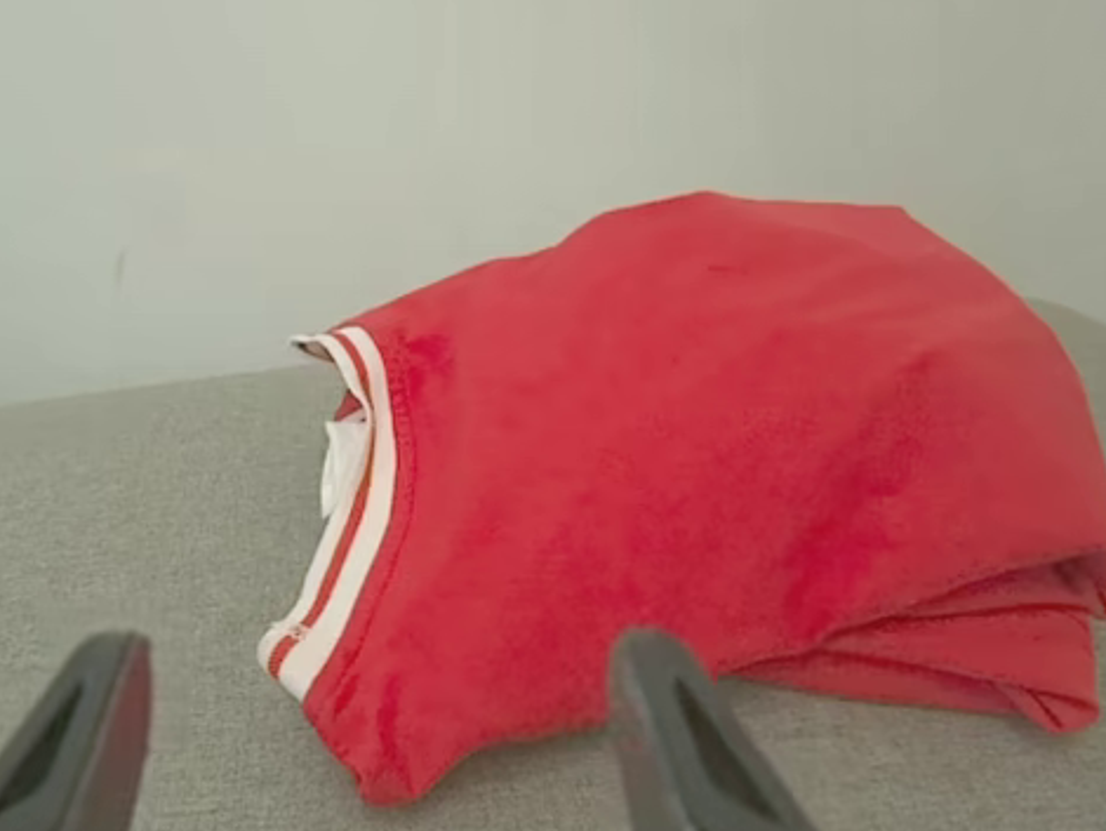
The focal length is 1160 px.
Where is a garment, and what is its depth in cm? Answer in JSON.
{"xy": [725, 434], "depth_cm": 27.3}
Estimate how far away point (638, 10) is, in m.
0.544
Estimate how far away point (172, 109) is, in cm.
56.2
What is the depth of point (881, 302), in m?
0.293
